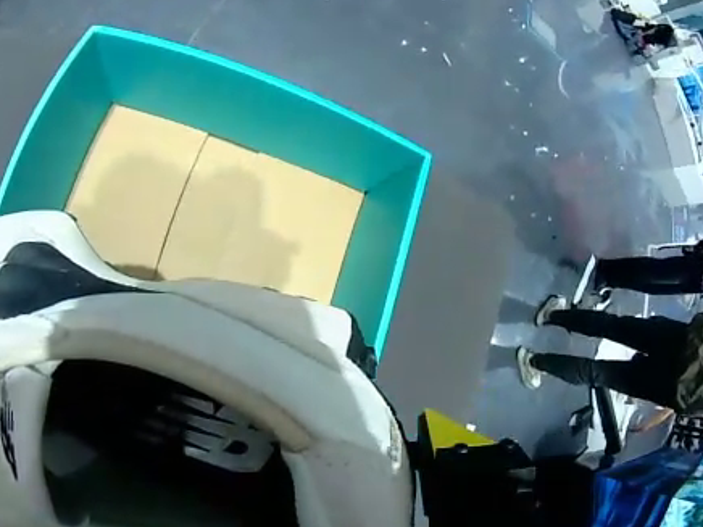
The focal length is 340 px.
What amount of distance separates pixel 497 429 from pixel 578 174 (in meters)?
1.762

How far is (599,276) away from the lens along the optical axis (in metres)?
1.951

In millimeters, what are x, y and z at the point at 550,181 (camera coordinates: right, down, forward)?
(1187, -527, 1788)

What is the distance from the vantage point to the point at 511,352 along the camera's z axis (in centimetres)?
157.7

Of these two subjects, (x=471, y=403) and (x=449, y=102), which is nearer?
(x=471, y=403)

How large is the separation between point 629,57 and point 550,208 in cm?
405.5

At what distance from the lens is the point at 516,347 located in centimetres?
158.8

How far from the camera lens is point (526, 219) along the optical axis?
5.480 feet

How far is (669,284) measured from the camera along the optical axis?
4.686 feet

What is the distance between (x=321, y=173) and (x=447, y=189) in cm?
20.4

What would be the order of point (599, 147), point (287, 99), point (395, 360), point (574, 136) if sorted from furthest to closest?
point (599, 147) > point (574, 136) > point (395, 360) > point (287, 99)

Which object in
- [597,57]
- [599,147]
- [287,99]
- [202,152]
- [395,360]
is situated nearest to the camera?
[287,99]

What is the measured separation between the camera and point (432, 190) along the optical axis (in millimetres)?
488

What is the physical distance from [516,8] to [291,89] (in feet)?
9.545

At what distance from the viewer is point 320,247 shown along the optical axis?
41.1cm

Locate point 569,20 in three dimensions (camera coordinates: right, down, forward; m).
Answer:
(2.175, -2.706, 2.405)

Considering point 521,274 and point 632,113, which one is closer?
point 521,274

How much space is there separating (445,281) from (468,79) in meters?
1.534

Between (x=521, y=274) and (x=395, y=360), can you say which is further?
(x=521, y=274)

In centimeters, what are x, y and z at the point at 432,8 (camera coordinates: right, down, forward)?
(39.1, -144.4, 149.3)

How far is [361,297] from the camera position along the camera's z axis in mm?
336

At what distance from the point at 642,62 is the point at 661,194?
2453 millimetres

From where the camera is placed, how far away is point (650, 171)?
8.807ft
